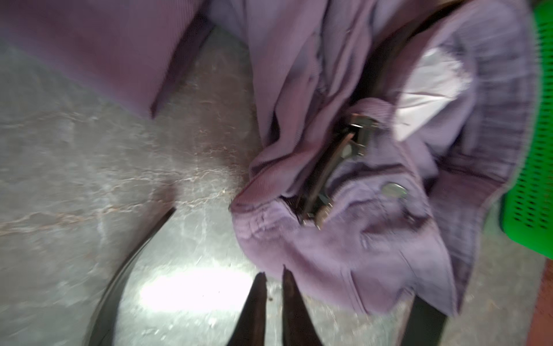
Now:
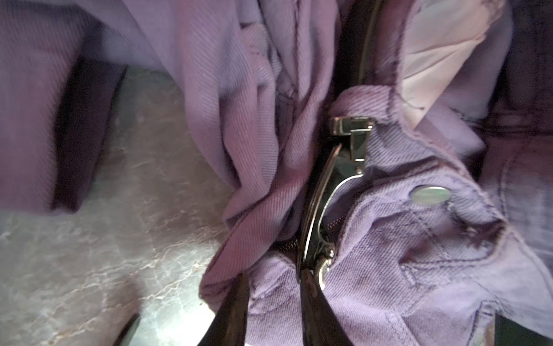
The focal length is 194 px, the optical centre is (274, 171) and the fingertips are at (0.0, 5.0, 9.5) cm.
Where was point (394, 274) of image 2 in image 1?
[354, 240]
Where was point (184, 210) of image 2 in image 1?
[226, 147]
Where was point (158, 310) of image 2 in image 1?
[187, 214]
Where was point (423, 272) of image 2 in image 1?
[374, 241]
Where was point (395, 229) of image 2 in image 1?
[364, 210]
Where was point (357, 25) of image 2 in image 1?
[377, 61]
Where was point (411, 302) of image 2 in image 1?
[361, 260]
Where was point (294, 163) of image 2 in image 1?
[312, 138]
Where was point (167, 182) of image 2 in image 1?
[220, 122]
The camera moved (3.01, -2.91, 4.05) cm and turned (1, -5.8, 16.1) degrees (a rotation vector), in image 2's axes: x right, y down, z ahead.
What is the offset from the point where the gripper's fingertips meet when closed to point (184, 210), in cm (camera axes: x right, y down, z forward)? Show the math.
Same point in image 1: (226, 147)
Lens distortion: small
Without the rotation = (226, 147) rotated by (-1, 5.8, -16.1) degrees = (242, 162)
Shift in x = 242 − 184 = 58 px
Pixels from centre = 242 − 274 = -32 px
Depth = (focal length × move right − pixels from centre × move ahead) ÷ shift = (194 × 3.01 − (-32) × 4.05) ÷ 58 = (583.94 − (-129.6)) ÷ 58 = 713.54 ÷ 58 = 12.3 cm
Right of the camera ≈ -5.8 cm
Down from the camera ≈ 2.3 cm
Offset = (right, down, depth) − fingertips = (-5.8, 2.3, 12.3) − (0.0, 5.0, 9.5) = (-5.8, -2.7, 2.8) cm
Between the fingers? no
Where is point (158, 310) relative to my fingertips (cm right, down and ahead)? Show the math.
Same point in image 1: (187, 214)
Lens distortion: small
Without the rotation = (187, 214) rotated by (-1, 5.8, -16.1) degrees = (224, 235)
Shift in y = 235 − 310 = -75 px
Pixels from centre = 235 − 171 = 64 px
Depth = (focal length × move down − pixels from centre × move ahead) ÷ shift = (194 × (-2.91) − 64 × 4.05) ÷ (-75) = (-564.54 − 259.2) ÷ (-75) = -823.74 ÷ (-75) = 11.0 cm
Right of the camera ≈ -6.6 cm
Down from the camera ≈ 7.4 cm
Offset = (right, down, depth) − fingertips = (-6.6, 7.4, 11.0) − (0.0, 5.0, 9.5) = (-6.6, 2.4, 1.5) cm
Between the fingers? no
